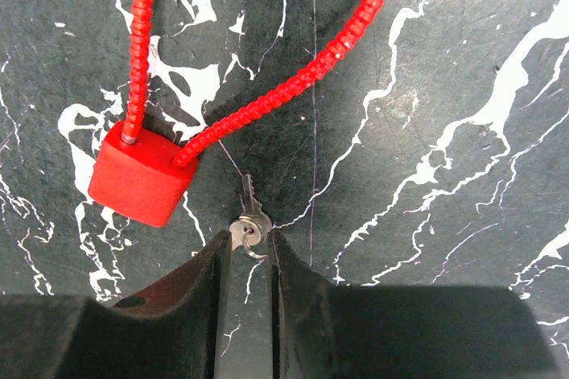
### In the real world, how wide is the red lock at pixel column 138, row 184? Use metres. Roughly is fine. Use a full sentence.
A grasp on the red lock at pixel column 138, row 184 requires a jaw opening of about 0.03 metres.

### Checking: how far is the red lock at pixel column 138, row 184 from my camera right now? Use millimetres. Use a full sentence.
The camera sees the red lock at pixel column 138, row 184 at a depth of 127 millimetres.

